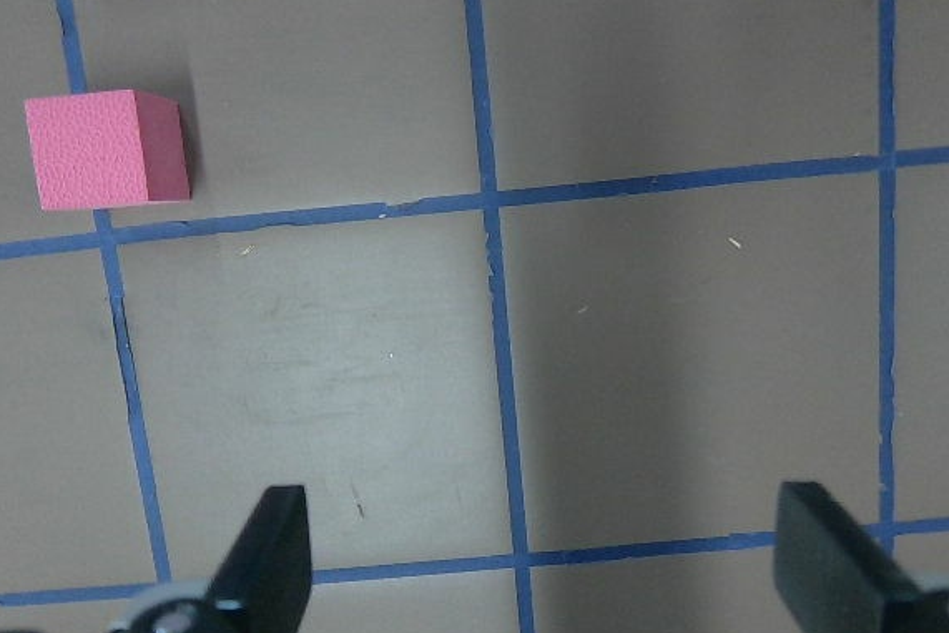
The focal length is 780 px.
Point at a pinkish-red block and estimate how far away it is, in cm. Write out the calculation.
Pixel: (105, 148)
Endpoints: (32, 157), (184, 142)
Size in the image = √((184 - 32)² + (157 - 142)²) = 153 px
Physical size ≈ 8.1 cm
Distance = focal length × physical size / size in the image = 780 × 8.1 / 153 = 41.3 cm
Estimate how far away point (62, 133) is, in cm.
41.1
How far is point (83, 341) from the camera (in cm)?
49.2
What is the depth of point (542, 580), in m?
0.516
